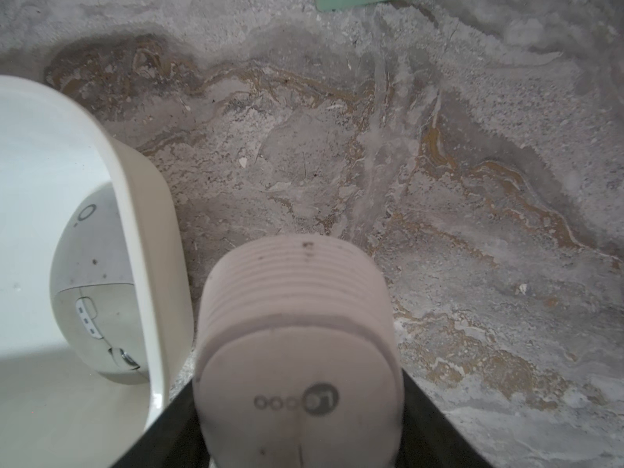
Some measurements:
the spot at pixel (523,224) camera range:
17.7 cm
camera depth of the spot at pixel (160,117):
16.2 cm
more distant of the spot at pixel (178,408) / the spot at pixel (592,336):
the spot at pixel (592,336)
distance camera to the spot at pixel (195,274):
17.0 cm
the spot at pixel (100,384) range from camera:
16.4 cm
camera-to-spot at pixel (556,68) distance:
16.9 cm
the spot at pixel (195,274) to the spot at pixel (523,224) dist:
21.8 cm
